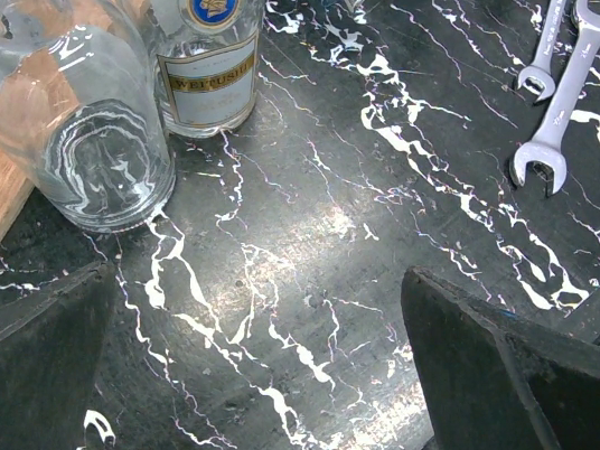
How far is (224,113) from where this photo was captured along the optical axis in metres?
0.345

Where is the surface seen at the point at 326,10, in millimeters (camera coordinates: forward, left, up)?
(428, -23, 191)

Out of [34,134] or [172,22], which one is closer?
[34,134]

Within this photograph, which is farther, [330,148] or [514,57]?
[514,57]

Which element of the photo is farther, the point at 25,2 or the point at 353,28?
the point at 353,28

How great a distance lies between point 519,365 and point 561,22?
46.7 cm

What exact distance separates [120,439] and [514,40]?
45.0cm

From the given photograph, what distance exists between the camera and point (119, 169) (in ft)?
0.880

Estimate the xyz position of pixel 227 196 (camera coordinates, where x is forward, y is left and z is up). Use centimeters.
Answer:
(36.0, 5.5, 2.1)

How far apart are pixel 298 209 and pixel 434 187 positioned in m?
0.109

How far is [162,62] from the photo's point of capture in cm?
28.1

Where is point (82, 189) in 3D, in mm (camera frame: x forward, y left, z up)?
(269, 125, 20)

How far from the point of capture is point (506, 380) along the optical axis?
90mm

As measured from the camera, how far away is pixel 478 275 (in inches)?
14.33

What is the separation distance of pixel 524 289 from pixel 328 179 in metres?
0.164

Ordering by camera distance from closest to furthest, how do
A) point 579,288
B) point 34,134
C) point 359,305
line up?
point 34,134 < point 359,305 < point 579,288

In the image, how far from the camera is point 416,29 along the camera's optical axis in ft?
1.418

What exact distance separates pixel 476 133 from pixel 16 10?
33.9 cm

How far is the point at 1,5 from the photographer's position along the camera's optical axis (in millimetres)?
174

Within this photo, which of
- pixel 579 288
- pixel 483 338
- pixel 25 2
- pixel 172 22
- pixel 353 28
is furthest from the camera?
pixel 353 28

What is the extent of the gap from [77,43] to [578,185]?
0.376 m

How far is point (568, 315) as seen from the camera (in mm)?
363

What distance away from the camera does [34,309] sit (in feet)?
0.323
